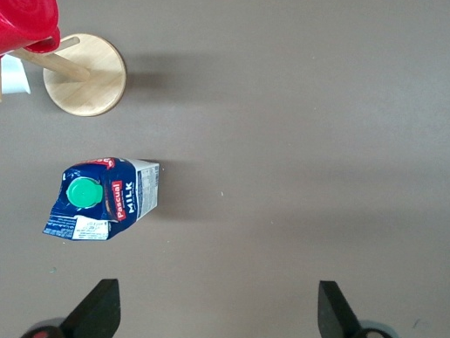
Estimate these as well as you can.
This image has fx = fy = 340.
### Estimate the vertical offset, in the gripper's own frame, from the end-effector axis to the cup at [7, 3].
up 17.8 cm

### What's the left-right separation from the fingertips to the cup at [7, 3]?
left 15.9 cm

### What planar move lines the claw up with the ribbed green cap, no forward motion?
left 15.2 cm, then up 2.6 cm

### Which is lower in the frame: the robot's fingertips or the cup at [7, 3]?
the robot's fingertips

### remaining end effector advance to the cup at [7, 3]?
9.5 cm

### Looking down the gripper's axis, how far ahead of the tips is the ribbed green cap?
19.1 cm

